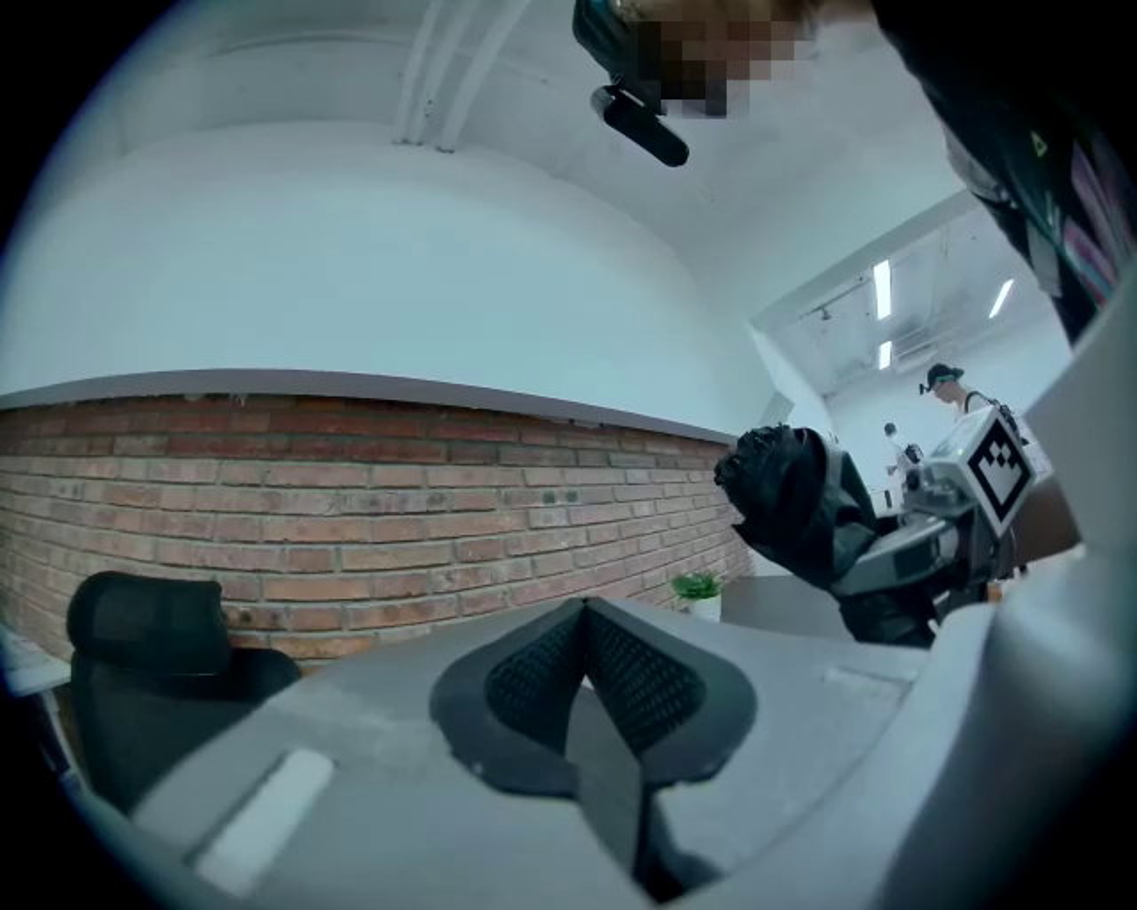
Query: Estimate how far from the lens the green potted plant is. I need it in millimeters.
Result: 673 mm
